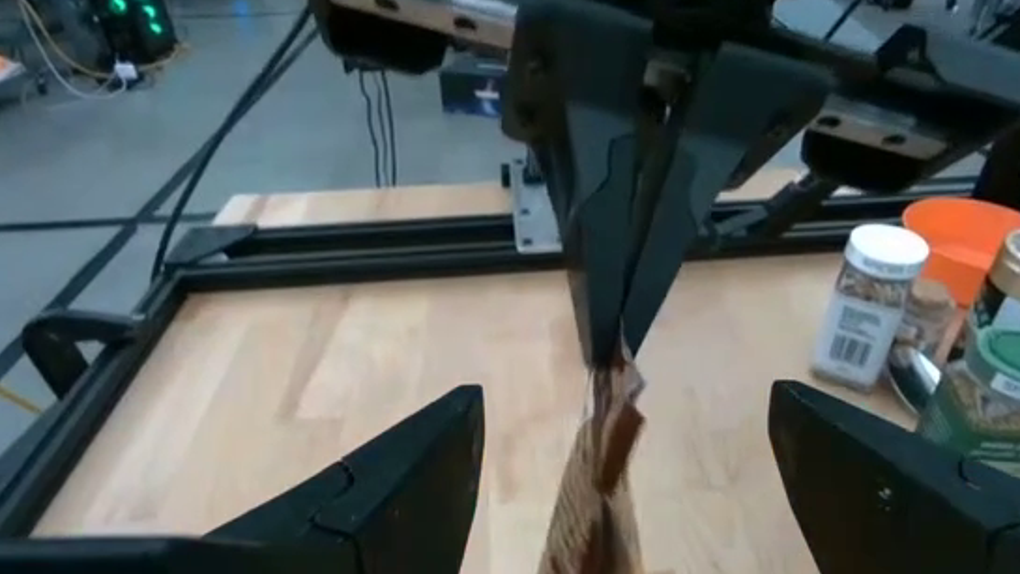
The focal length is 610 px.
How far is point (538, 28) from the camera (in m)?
0.136
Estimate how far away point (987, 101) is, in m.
0.143
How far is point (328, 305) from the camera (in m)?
0.492
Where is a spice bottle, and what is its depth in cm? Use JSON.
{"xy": [888, 249], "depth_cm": 36.6}
